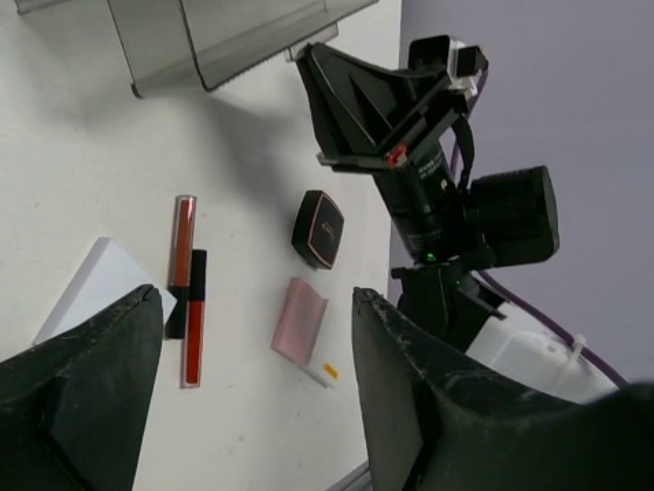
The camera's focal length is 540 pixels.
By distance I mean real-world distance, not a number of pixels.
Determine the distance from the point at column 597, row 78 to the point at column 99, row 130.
roughly 636 mm
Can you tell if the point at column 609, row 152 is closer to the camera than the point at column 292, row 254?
no
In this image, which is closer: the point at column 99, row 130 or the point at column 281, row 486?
the point at column 99, row 130
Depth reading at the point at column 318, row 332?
roughly 583 mm
